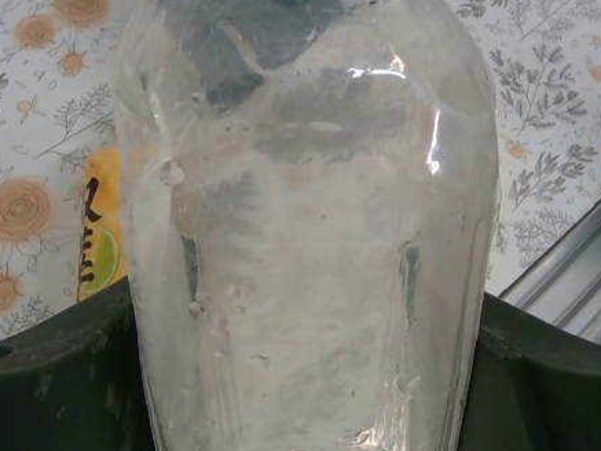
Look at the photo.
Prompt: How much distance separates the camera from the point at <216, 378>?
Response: 3.5 inches

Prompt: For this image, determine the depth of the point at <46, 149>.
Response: 14.8 inches

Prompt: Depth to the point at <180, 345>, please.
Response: 3.5 inches

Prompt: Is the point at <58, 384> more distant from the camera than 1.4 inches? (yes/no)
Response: yes

